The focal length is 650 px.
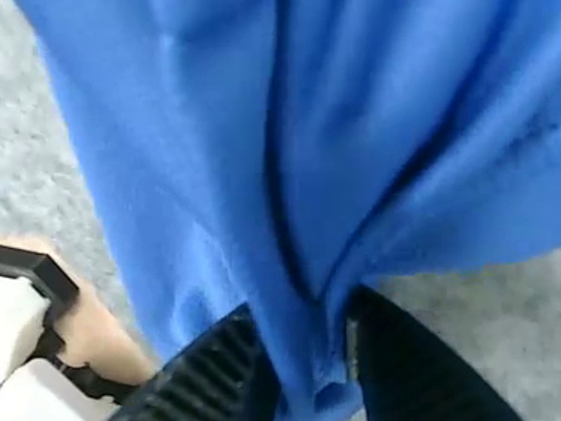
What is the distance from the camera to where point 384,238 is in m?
0.121

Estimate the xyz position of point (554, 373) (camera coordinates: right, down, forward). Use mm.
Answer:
(60, 36, 138)

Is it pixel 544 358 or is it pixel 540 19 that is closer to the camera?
pixel 540 19

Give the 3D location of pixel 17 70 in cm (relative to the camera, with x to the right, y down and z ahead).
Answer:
(-5.4, -2.9, 14.3)

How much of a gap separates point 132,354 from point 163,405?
96mm

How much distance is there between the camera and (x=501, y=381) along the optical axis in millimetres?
145

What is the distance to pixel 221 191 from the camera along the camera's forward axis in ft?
0.393

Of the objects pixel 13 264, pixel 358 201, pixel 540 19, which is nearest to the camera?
pixel 540 19

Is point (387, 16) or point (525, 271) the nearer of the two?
point (387, 16)

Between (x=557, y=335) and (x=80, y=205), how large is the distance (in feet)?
0.371

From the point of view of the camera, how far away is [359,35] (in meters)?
0.106

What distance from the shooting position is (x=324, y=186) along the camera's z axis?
0.121 m

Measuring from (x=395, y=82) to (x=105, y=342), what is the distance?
12.7 centimetres

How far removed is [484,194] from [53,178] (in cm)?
10.0

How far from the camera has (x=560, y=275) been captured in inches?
4.82

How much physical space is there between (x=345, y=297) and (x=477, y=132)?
0.149 ft

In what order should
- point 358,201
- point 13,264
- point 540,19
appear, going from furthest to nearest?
point 13,264, point 358,201, point 540,19

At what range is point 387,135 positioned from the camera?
11.2 centimetres

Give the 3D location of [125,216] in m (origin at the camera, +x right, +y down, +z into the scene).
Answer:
(-0.034, 0.001, 0.146)

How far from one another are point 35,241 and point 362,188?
9.8cm

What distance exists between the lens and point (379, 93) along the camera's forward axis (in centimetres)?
10.9

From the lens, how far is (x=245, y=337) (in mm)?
116

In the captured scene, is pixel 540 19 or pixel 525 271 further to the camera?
pixel 525 271
